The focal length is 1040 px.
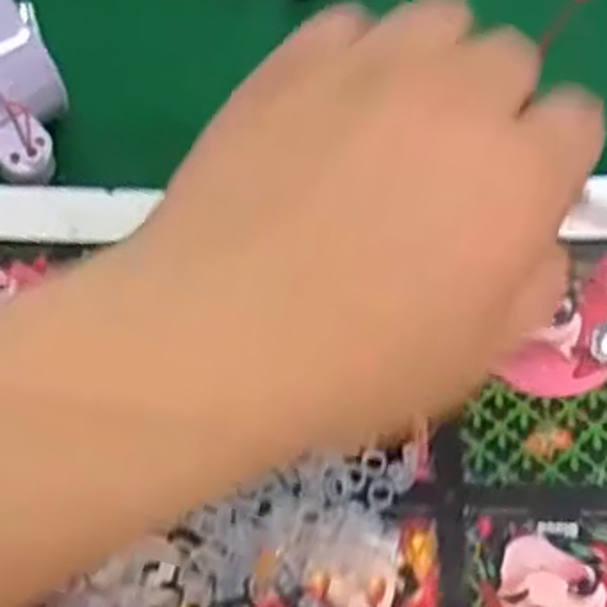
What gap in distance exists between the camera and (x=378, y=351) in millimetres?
210

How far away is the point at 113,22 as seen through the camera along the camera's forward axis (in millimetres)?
561

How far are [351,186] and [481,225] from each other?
0.093ft

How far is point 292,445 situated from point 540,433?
0.160m

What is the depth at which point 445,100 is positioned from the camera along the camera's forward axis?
218 mm

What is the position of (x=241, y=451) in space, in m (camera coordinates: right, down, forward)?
(-0.012, 0.028, 0.199)

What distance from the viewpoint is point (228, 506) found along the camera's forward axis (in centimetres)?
32.8

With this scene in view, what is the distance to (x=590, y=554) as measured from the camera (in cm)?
32.5

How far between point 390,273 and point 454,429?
151 millimetres

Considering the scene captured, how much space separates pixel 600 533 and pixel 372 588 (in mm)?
75

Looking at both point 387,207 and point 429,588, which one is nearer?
point 387,207

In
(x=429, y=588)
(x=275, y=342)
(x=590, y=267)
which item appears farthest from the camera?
(x=590, y=267)

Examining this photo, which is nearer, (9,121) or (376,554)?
(376,554)

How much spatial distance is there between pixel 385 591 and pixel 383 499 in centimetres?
2.9

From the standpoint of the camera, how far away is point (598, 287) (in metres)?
0.359

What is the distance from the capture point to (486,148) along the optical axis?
214mm

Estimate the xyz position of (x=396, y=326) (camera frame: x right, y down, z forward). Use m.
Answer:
(0.019, 0.005, 0.209)

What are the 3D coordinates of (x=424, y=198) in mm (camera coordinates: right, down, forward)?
(24, -21, 206)

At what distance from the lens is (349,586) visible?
321mm

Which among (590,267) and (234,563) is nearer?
(234,563)

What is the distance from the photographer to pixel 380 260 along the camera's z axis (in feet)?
0.670

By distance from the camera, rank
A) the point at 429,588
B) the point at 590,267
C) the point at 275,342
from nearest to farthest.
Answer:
the point at 275,342 → the point at 429,588 → the point at 590,267

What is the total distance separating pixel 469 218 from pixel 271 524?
0.153 meters
